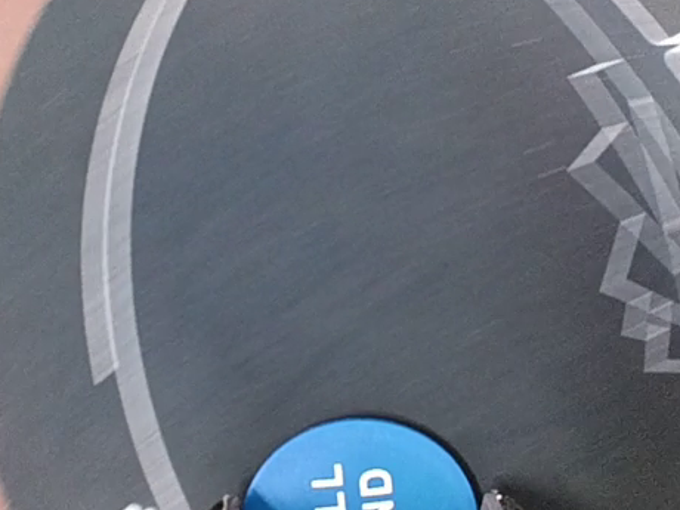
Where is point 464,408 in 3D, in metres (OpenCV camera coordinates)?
(0.026, 0.032, 0.098)

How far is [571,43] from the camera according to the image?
0.374 ft

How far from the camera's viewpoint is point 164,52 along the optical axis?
12.3cm

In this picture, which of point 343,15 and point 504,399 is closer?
point 504,399

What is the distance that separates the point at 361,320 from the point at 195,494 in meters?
0.054

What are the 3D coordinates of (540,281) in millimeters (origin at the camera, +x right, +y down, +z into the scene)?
(43, 6, 102)

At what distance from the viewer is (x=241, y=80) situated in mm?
118

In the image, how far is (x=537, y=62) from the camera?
11.3cm

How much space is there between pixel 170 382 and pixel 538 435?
8.0 cm

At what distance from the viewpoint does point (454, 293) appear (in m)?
0.104

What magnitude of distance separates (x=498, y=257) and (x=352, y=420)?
1.81 inches

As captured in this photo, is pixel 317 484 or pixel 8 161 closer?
pixel 317 484

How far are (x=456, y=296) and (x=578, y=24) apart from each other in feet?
0.270

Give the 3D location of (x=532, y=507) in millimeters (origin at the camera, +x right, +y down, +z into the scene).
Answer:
(41, 54, 92)

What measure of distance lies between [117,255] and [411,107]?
0.078 m

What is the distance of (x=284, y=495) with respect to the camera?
0.091m

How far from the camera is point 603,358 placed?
0.320ft

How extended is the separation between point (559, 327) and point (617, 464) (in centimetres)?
3.5

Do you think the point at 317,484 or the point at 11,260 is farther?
the point at 11,260

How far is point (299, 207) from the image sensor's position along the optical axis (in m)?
0.110

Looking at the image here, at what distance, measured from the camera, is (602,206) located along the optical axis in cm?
10.5
